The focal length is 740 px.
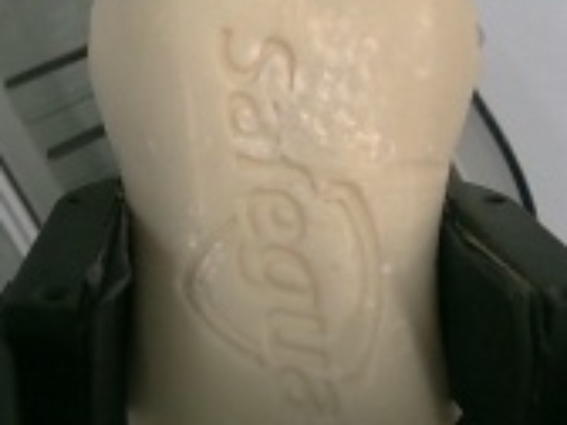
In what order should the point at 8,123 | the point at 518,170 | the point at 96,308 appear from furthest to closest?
1. the point at 518,170
2. the point at 8,123
3. the point at 96,308

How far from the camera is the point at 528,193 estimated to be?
0.689 feet

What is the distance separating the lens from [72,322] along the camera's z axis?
0.226ft

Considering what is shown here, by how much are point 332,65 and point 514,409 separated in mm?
40

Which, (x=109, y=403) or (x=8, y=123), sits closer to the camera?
(x=109, y=403)

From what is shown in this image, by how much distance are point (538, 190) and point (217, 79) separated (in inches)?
6.05

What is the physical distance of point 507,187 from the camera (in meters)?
0.207

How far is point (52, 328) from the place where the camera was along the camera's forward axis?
0.069 m

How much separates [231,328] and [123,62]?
32 mm

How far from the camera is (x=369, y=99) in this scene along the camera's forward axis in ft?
0.267

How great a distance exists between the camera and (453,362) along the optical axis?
88mm

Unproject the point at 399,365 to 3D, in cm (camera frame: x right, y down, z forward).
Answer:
(1.3, 1.7, 8.4)

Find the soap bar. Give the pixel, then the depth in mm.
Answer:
(288, 247), 81 mm

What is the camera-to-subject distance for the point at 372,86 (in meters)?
0.081

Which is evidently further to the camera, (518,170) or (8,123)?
(518,170)

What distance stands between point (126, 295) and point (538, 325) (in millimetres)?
44

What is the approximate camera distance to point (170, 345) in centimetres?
8.2

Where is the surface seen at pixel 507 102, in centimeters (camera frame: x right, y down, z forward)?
(6.3, -3.1, 21.2)
